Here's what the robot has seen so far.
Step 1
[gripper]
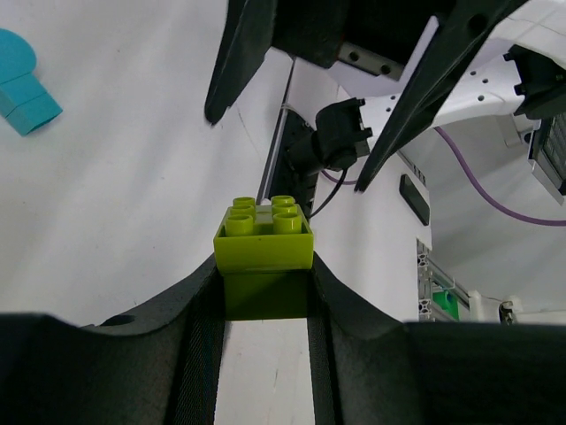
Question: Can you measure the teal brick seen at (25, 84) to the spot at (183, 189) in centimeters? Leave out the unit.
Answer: 18.4

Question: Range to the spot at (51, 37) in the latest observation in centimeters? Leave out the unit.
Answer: 35.9

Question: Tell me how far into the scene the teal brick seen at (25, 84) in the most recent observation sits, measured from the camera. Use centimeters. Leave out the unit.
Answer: 29.8

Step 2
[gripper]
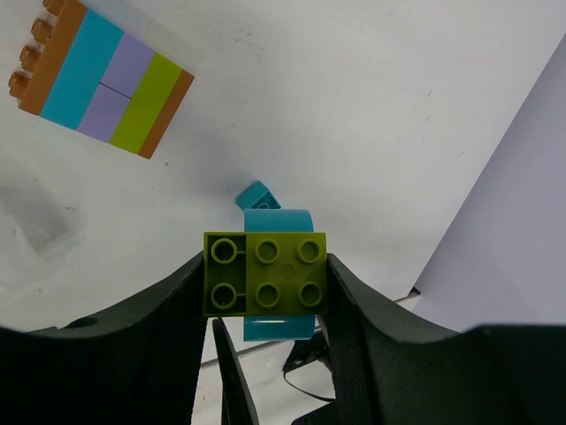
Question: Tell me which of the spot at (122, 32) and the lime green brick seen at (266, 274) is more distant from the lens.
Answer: spot at (122, 32)

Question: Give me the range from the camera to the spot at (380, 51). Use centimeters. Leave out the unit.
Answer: 34.2

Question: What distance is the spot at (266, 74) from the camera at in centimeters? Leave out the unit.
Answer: 28.6

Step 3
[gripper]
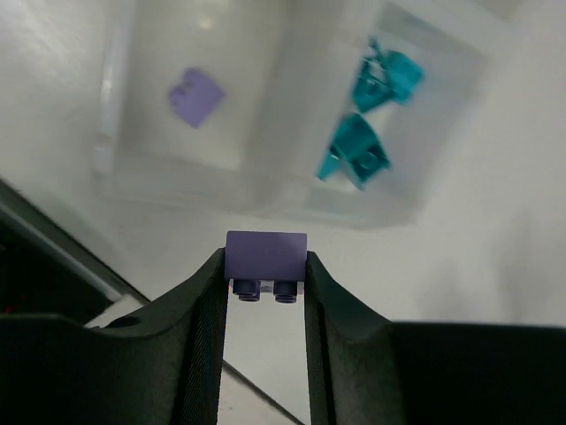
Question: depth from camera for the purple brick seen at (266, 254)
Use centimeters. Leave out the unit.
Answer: 13.7

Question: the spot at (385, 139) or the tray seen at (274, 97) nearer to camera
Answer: tray seen at (274, 97)

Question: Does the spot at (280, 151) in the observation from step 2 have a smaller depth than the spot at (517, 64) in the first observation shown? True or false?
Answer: True

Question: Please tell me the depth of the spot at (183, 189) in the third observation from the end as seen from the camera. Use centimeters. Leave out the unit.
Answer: 42.8

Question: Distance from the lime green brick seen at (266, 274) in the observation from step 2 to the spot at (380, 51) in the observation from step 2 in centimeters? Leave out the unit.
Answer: 30.1

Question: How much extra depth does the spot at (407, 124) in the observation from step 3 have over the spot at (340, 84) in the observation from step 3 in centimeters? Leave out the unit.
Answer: 9.4

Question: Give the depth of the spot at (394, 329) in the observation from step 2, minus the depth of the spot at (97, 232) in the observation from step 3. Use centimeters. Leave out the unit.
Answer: -21.8

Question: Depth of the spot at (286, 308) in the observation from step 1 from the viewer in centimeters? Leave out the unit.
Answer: 12.2

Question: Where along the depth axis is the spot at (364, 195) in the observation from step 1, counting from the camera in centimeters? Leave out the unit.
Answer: 76.5

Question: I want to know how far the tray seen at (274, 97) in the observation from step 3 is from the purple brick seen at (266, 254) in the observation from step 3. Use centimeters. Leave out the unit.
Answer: 16.0

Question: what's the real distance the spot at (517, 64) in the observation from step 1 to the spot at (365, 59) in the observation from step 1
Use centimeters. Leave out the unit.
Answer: 33.1

